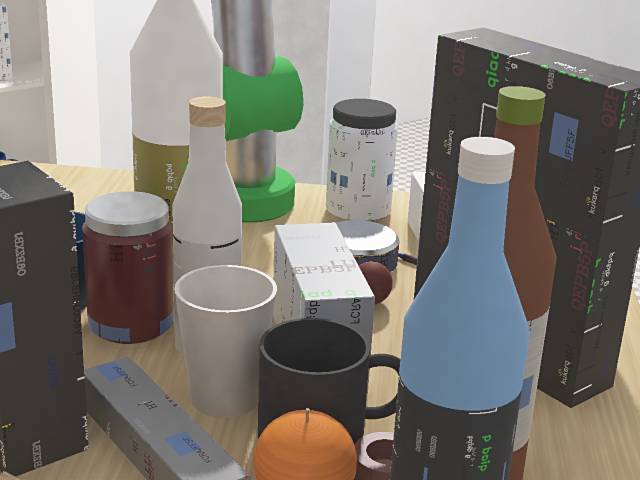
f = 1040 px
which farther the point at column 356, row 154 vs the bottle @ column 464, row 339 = point at column 356, row 154
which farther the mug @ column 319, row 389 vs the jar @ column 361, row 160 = jar
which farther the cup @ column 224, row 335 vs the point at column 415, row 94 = point at column 415, row 94
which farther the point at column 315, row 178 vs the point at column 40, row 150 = point at column 315, row 178
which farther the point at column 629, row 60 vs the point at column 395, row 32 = point at column 629, row 60
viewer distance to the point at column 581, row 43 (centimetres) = 507
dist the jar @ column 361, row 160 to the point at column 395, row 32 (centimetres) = 319
